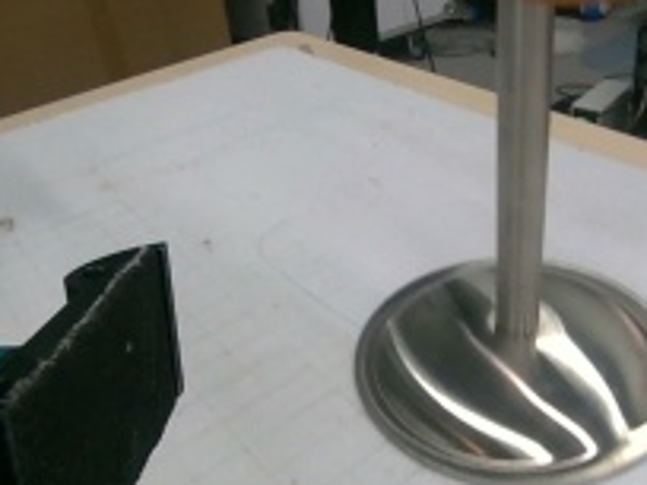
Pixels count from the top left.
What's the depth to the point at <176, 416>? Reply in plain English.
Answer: Seen from the camera, the point at <176, 416> lies at a depth of 30.9 centimetres.
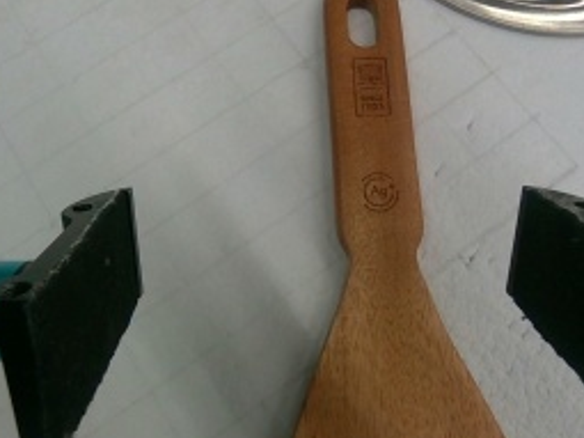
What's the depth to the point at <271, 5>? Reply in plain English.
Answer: Seen from the camera, the point at <271, 5> lies at a depth of 16.6 centimetres.
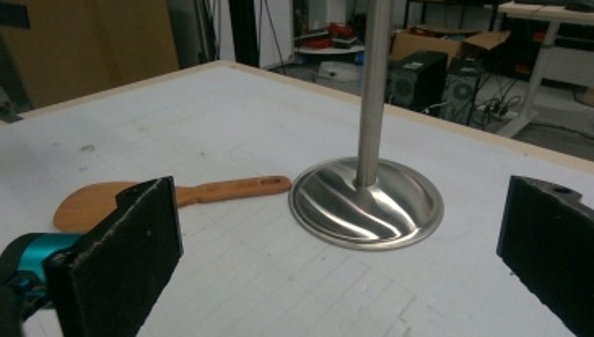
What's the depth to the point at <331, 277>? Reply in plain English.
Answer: Seen from the camera, the point at <331, 277> lies at a depth of 26.3 centimetres.
